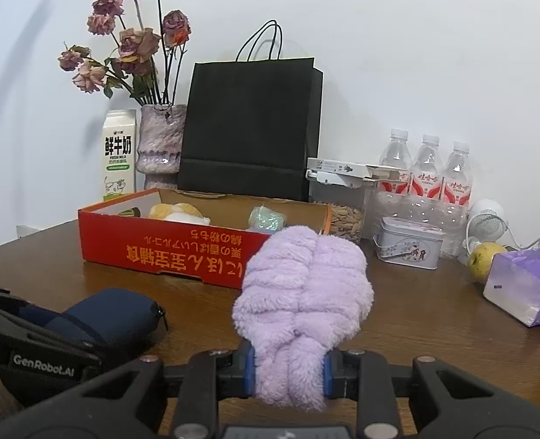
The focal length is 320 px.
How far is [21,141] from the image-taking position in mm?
1003

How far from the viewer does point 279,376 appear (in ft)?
0.341

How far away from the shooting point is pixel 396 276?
1.459 ft

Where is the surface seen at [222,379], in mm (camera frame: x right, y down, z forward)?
(-15, 47, 86)

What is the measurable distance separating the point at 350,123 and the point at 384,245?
0.267 meters

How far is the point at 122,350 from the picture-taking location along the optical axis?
0.202 meters

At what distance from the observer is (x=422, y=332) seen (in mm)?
295

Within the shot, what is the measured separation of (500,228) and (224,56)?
685mm

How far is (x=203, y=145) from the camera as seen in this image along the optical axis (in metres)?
0.614

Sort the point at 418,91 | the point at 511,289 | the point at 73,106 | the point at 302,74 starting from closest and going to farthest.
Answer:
the point at 511,289 → the point at 302,74 → the point at 418,91 → the point at 73,106

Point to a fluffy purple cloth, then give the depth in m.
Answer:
(304, 291), 0.129 m

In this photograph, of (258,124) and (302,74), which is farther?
(258,124)

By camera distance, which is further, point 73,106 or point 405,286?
point 73,106

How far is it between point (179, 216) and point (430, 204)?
439mm

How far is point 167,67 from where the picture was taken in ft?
1.879

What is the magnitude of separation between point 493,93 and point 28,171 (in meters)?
1.481

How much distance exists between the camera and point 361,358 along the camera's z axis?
0.089 meters

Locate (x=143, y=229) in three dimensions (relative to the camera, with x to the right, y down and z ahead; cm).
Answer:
(-15.3, 0.9, 36.9)
